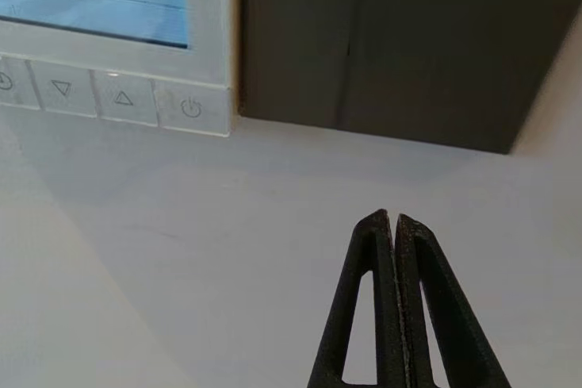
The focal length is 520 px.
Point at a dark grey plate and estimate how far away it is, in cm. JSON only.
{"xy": [397, 41], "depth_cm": 13.3}
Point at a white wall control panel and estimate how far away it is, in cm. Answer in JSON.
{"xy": [65, 32], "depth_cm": 12.7}
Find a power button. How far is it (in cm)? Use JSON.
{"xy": [192, 109], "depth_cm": 14.1}
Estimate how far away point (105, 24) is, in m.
0.125
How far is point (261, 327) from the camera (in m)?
0.241
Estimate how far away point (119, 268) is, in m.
0.213
